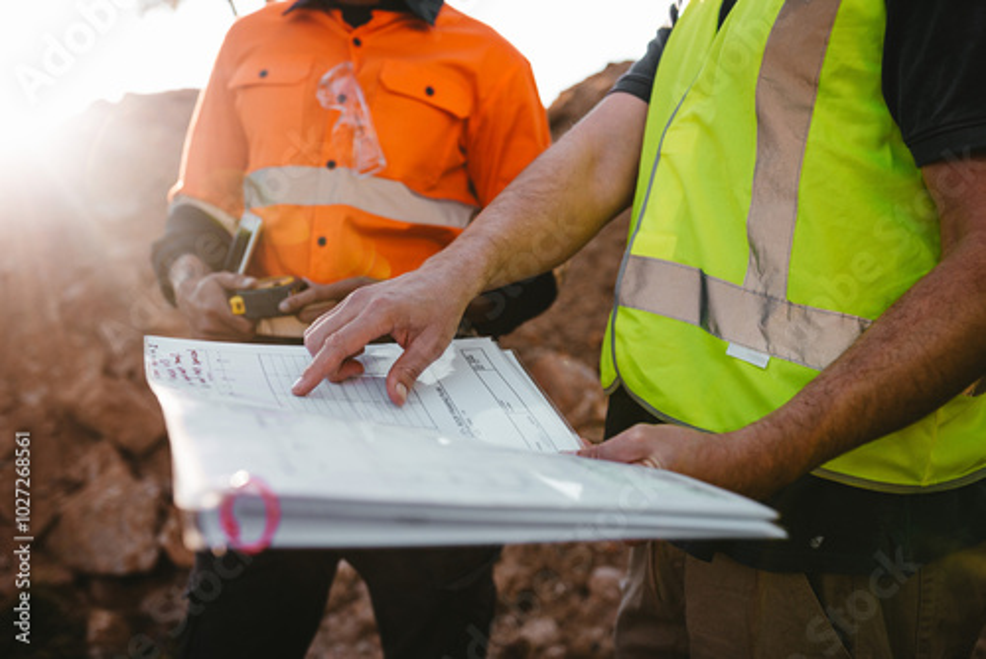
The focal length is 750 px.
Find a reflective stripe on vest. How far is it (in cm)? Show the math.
Location: (738, 312)
Edges: (622, 277), (848, 346)
Apparent size = √((848 − 622)² + (346 − 277)²) = 236 px
Actual size ≈ 21.5 cm
Depth = focal length × actual size ÷ apparent size = 750 × 21.5 ÷ 236 = 68.3 cm
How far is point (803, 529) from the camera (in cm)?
66.5
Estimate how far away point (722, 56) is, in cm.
70.1
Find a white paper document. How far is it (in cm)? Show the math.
Location: (405, 456)
Edges: (168, 427), (772, 515)
Apparent size = √((772 − 168)² + (515 − 427)²) = 610 px
Actual size ≈ 36.6 cm
Depth = focal length × actual size ÷ apparent size = 750 × 36.6 ÷ 610 = 45.0 cm
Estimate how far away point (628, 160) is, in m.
0.853
